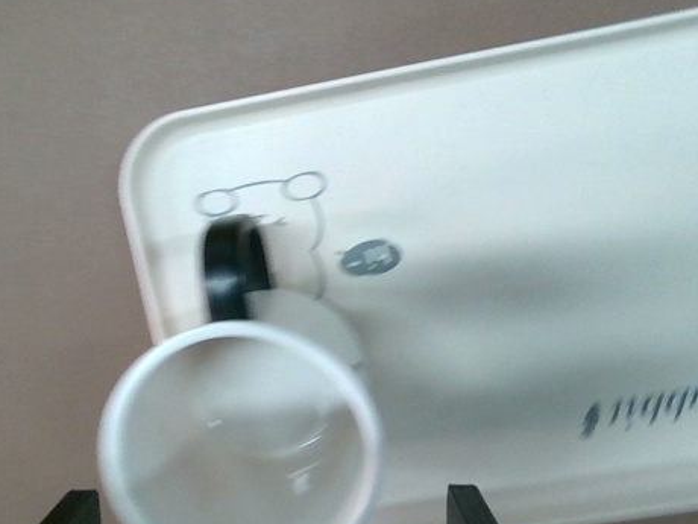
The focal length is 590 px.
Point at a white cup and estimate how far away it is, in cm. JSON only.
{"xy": [238, 454], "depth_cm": 26.2}
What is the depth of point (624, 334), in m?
0.278
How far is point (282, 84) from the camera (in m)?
0.262
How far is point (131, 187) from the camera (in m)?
0.270
